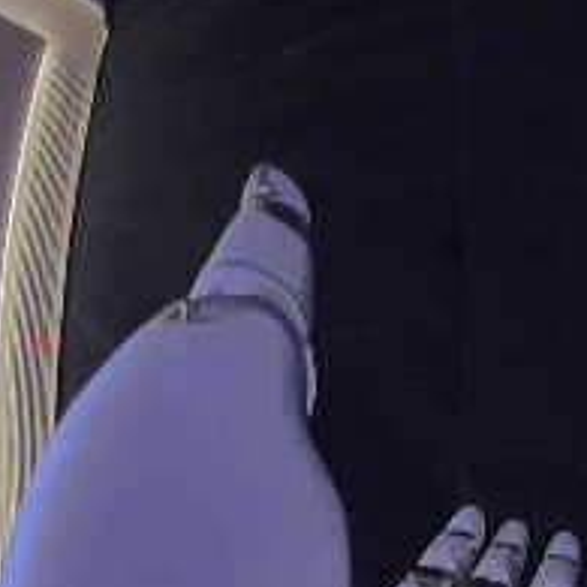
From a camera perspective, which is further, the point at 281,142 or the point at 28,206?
the point at 28,206

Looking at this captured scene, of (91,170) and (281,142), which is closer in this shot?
(281,142)

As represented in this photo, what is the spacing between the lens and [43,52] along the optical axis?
4.753ft

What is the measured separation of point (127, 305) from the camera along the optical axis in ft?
3.591

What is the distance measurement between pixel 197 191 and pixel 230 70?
272 millimetres

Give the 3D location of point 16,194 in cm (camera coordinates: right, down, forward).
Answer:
(-103.3, -34.8, 135.2)

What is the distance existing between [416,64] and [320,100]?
0.678 ft

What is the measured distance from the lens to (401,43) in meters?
0.740

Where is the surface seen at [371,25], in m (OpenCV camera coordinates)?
(0.149, -0.453, 0.791)

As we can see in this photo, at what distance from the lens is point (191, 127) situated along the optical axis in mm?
1071

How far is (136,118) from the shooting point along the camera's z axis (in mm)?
1274

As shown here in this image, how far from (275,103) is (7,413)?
47.06 inches

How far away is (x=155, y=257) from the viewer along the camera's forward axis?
1054 millimetres

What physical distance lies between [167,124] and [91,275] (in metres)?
0.457

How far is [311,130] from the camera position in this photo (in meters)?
0.823

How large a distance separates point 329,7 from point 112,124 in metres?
0.875

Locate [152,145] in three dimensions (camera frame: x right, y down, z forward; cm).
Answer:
(-41.9, -36.4, 117.6)

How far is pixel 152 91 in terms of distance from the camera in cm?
125.2

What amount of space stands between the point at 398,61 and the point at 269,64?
0.335 metres

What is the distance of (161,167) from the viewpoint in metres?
1.120
